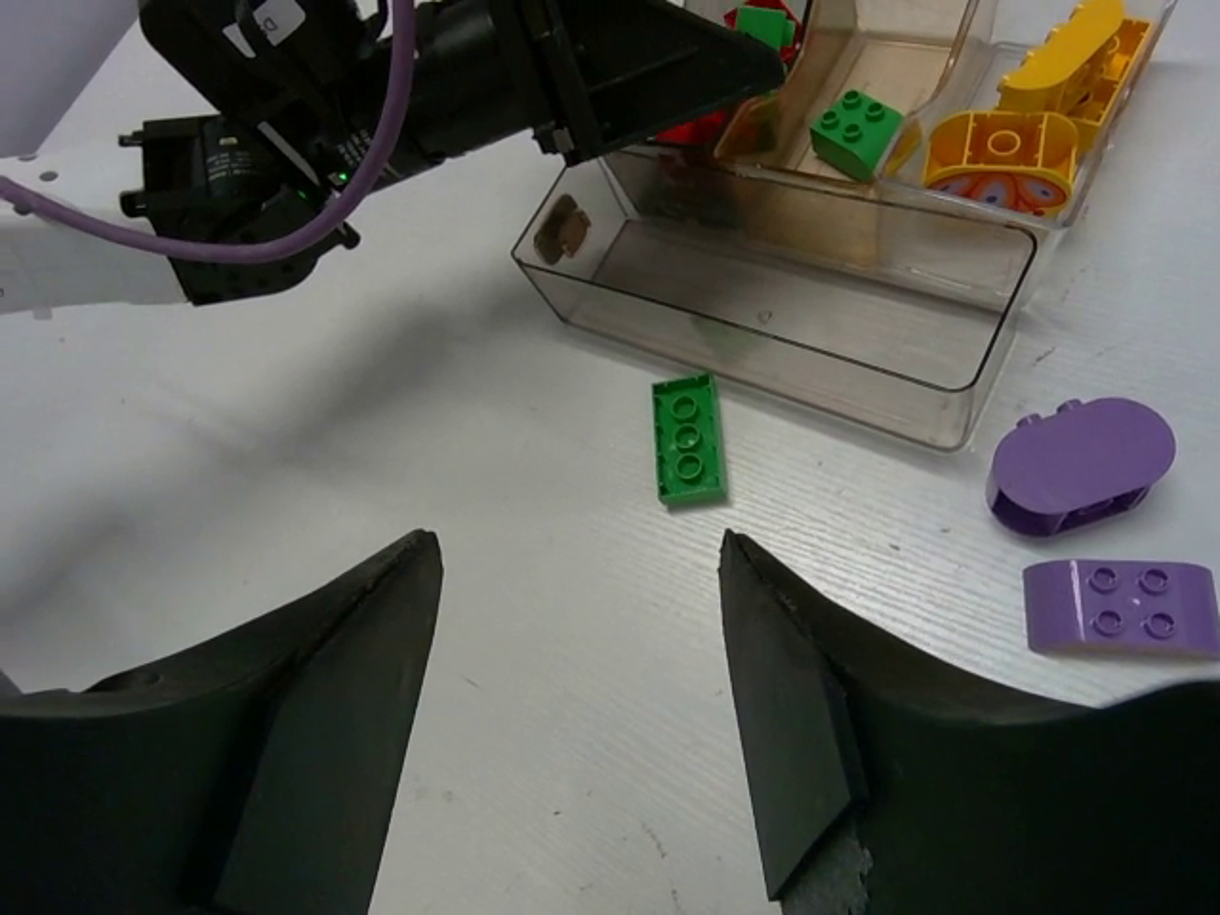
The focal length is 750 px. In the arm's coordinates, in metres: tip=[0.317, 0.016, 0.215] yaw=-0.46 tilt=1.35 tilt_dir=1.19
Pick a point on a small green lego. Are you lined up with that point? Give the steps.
Small green lego: at (853, 134)
Going straight down, the gripper lands at: (749, 698)
Error right in the picture ≈ 0.079 m
Error up in the picture ≈ 0.270 m
Picture right, in the arm's axes = (cos(yaw), sin(yaw)) = (cos(-0.46), sin(-0.46)) = (0.896, -0.444)
Picture up, in the arm's axes = (-sin(yaw), cos(yaw)) = (0.444, 0.896)
Move = error right × picture right + error up × picture up = 0.079 × (0.896, -0.444) + 0.270 × (0.444, 0.896) = (0.191, 0.207) m
New position = tip + move = (0.317, 0.016) + (0.191, 0.207) = (0.508, 0.223) m
Distance to move = √(0.191² + 0.207²) = 0.282 m
Lined up (within 0.02 m)? 0.282 ≥ 0.02, so no
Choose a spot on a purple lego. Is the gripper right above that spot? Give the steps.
Purple lego: at (1091, 605)
Going straight down, the gripper lands at: (749, 698)
Error right in the picture ≈ 0.133 m
Error up in the picture ≈ 0.025 m
Picture right, in the arm's axes = (cos(yaw), sin(yaw)) = (cos(-0.46), sin(-0.46)) = (0.896, -0.444)
Picture up, in the arm's axes = (-sin(yaw), cos(yaw)) = (0.444, 0.896)
Move = error right × picture right + error up × picture up = 0.133 × (0.896, -0.444) + 0.025 × (0.444, 0.896) = (0.130, -0.037) m
New position = tip + move = (0.317, 0.016) + (0.130, -0.037) = (0.447, -0.021) m
Distance to move = √(0.130² + (-0.037)²) = 0.135 m
Lined up (within 0.02 m)? 0.135 ≥ 0.02, so no
